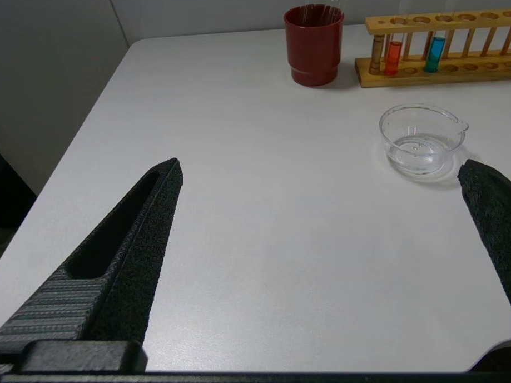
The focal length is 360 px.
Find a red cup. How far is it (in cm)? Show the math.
Position in the image: (303, 41)
Edges: (313, 5), (313, 85)
Size in the image = 85 - 5 = 80 px
Physical size ≈ 11.3 cm
Depth = focal length * physical size / size in the image = 360 * 11.3 / 80 = 50.9 cm
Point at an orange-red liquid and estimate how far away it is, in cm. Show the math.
Position in the image: (395, 44)
Edges: (390, 74), (395, 41)
Size in the image = sqrt((395 - 390)^2 + (74 - 41)^2) = 33 px
Physical size ≈ 4.5 cm
Depth = focal length * physical size / size in the image = 360 * 4.5 / 33 = 49.1 cm
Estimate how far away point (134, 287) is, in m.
0.09
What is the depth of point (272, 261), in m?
0.33
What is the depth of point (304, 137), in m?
0.45
